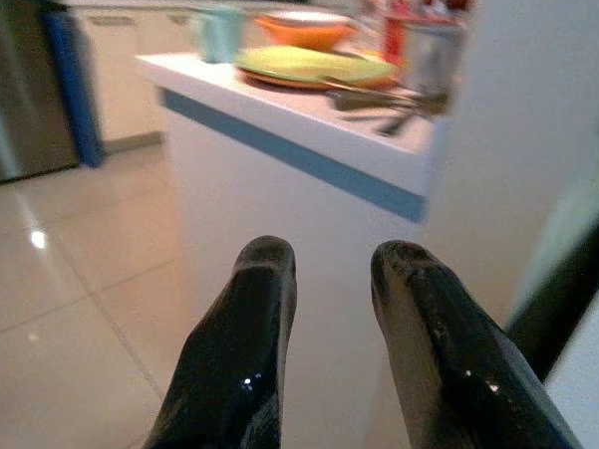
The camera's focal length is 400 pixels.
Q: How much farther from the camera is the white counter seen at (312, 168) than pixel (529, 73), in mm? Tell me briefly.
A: By about 215 mm.
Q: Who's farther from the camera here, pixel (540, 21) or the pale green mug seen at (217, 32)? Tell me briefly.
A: The pale green mug seen at (217, 32) is the more distant one.
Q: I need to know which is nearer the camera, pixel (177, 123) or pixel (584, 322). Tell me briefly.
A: The nearer one is pixel (584, 322).
